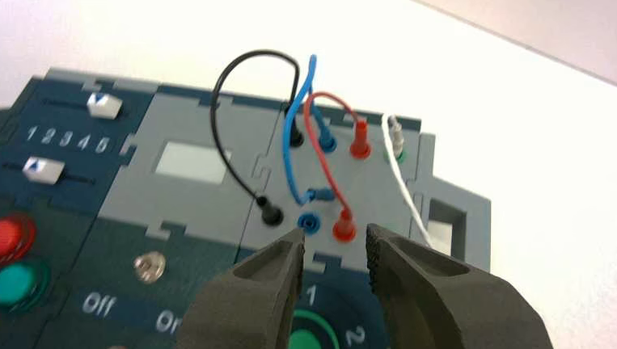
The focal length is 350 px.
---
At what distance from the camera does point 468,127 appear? 323 mm
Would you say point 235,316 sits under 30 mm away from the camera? nope
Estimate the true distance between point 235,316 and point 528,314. 61 mm
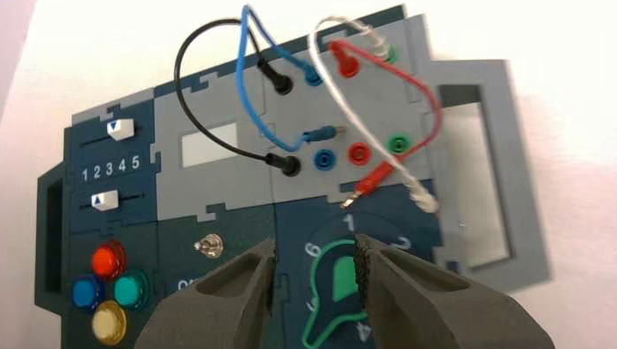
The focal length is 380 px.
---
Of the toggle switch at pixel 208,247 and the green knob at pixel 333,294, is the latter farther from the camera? nope
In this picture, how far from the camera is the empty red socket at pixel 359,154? 223 mm
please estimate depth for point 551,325 248 mm
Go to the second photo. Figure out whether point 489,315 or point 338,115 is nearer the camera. point 489,315
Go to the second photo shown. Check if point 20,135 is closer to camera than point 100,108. nope
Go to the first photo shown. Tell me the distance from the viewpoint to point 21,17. 443 mm
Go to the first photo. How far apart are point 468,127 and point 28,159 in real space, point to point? 361 mm
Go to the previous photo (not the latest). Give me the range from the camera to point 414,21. 383 mm
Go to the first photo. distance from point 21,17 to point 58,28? 61 mm
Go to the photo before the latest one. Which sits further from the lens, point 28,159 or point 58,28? point 58,28
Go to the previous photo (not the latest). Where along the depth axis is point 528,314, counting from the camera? 71 mm
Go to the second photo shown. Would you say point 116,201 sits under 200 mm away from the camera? nope
